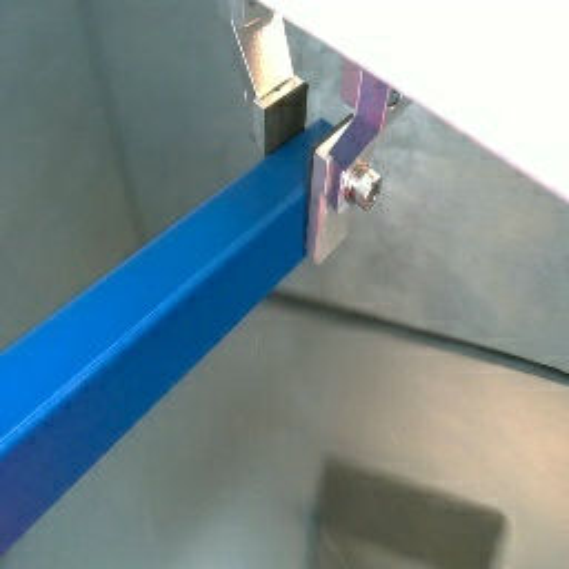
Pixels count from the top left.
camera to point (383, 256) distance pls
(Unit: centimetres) 32.4
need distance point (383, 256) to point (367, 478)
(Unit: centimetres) 15.3
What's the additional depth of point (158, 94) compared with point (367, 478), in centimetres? 10.9
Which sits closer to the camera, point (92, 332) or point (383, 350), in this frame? point (92, 332)
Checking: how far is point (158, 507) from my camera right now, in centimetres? 25.3
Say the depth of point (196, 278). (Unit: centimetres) 11.2
